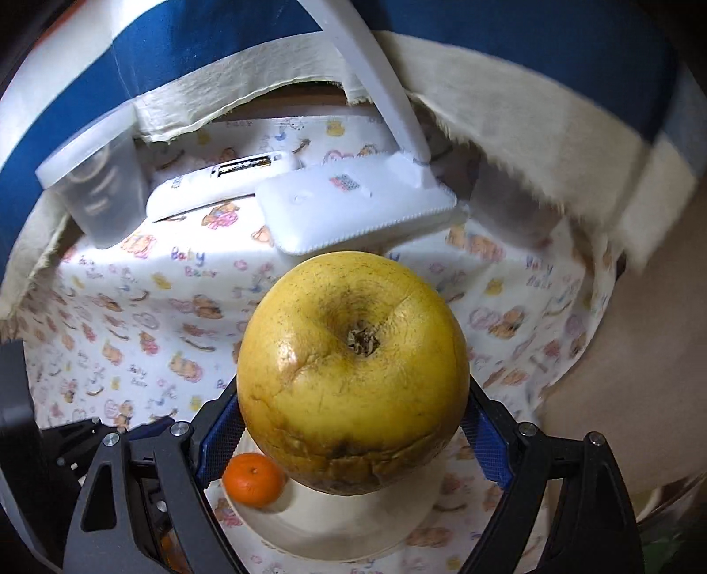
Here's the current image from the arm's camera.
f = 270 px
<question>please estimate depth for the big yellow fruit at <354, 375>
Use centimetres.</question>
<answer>Depth: 6.9 centimetres.</answer>
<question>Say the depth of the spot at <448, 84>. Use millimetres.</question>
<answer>Roughly 87 millimetres.</answer>
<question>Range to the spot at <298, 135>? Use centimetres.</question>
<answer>Maybe 20.2 centimetres.</answer>
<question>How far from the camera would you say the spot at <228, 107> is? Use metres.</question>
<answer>Somewhere near 0.147 metres.</answer>
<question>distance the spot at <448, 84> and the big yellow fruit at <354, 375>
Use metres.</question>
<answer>It comes to 0.123 metres.</answer>
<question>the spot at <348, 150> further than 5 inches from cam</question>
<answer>Yes.</answer>
